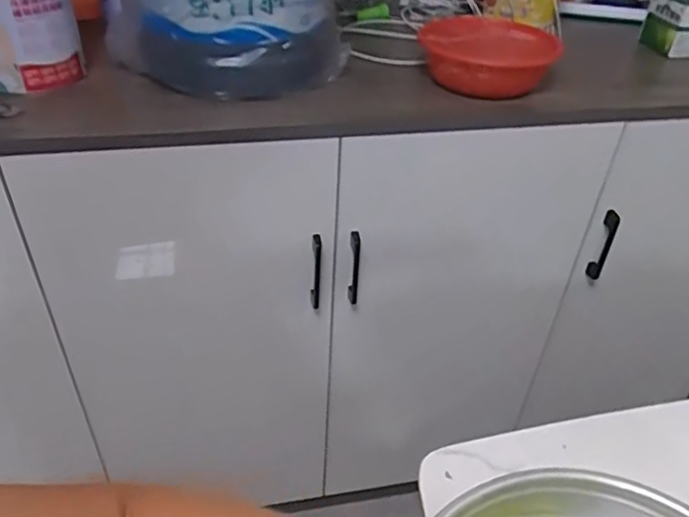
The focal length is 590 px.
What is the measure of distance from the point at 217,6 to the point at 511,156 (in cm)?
40.1

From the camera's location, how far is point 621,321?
1.00 metres

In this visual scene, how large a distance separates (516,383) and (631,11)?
2.225 ft

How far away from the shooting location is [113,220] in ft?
2.48

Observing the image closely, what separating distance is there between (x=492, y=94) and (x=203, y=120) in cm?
37.8

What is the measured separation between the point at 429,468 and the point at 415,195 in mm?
375

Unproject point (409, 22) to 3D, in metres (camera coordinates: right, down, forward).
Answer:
(0.111, -0.405, 1.019)

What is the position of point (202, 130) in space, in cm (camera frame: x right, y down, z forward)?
(-15.7, -14.1, 65.1)

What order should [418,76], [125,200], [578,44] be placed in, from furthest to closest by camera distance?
[578,44], [418,76], [125,200]

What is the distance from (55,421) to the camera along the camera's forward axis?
86.7 cm

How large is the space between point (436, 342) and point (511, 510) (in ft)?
1.71

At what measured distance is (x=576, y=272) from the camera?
0.92 metres

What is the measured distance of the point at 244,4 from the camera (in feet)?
2.14

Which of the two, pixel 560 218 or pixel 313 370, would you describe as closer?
pixel 560 218

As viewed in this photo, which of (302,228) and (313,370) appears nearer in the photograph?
(302,228)

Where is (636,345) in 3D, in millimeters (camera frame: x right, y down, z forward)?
(503, 150, 1032)

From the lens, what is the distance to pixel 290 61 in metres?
0.72

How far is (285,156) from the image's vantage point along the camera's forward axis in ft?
2.30

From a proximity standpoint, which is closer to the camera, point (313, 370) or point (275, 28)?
point (275, 28)

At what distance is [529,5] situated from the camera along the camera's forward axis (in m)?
0.91

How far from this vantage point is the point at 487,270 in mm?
875

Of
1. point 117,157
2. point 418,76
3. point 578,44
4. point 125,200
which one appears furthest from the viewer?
point 578,44

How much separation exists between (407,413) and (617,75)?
0.63 meters
